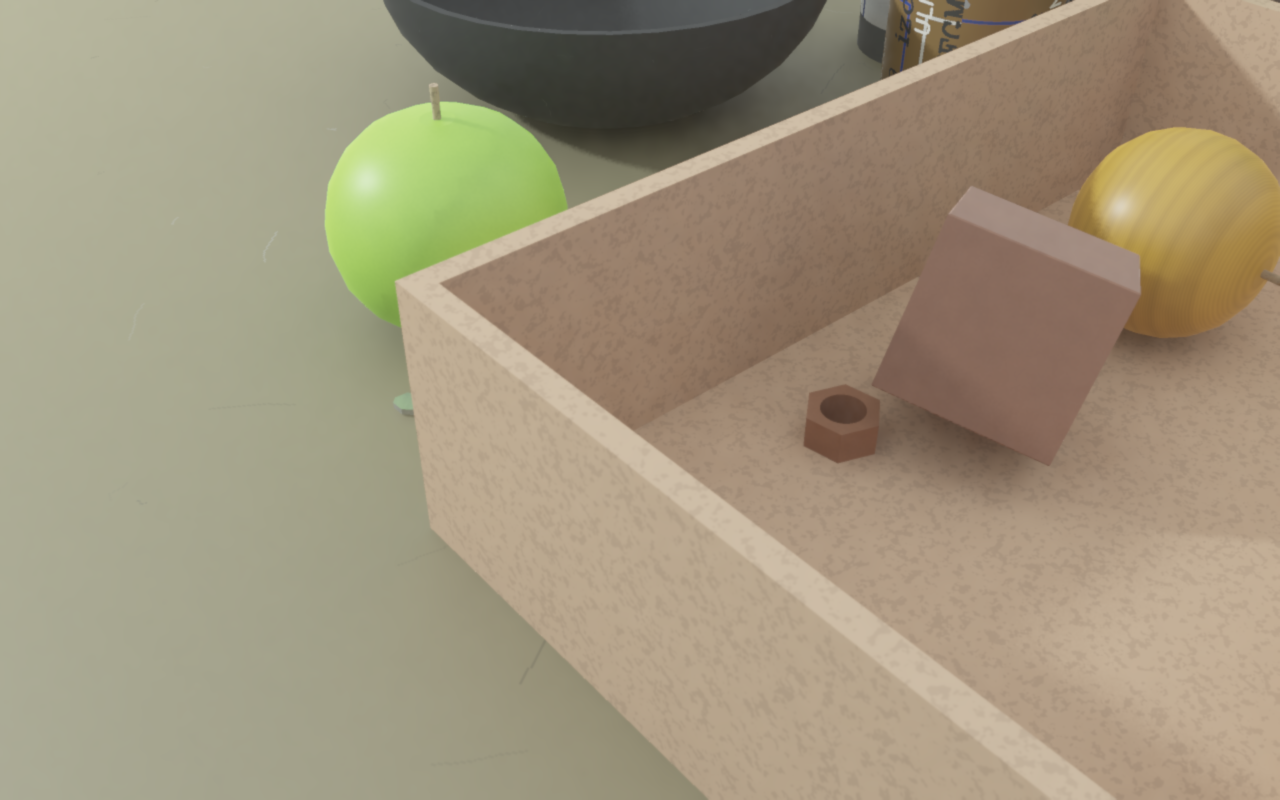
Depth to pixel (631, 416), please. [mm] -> 347 millimetres.
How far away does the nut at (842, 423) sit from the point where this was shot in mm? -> 353 millimetres.
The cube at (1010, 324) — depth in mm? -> 308 millimetres.
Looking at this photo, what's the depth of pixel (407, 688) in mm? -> 285 millimetres.
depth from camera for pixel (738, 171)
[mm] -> 326 millimetres.
